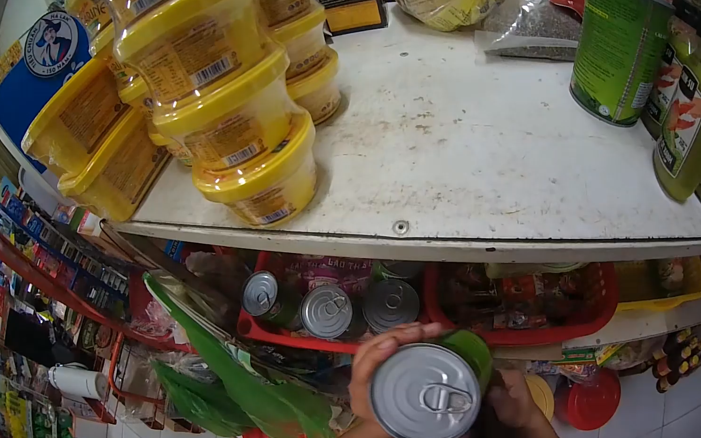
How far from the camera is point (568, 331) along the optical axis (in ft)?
1.00

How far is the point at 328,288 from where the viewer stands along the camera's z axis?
0.39 m

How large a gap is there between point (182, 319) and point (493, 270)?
474mm

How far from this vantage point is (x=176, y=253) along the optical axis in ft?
1.79

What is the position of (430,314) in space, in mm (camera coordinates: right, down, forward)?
(103, 125, 356)

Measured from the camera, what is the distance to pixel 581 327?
0.29m

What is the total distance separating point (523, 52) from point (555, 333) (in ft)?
1.21

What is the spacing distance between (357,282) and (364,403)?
0.32m

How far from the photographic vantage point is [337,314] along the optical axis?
37.5 centimetres

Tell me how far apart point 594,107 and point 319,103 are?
8.55 inches

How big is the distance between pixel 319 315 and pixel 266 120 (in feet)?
1.01

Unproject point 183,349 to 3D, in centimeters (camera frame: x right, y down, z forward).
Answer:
(-46.5, 35.3, 64.5)

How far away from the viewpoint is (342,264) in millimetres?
538

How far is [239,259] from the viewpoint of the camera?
0.49m

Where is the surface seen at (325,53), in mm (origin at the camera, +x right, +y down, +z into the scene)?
(-21, -123, 192)

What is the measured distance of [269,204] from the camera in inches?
5.92

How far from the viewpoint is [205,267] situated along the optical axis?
1.483 feet
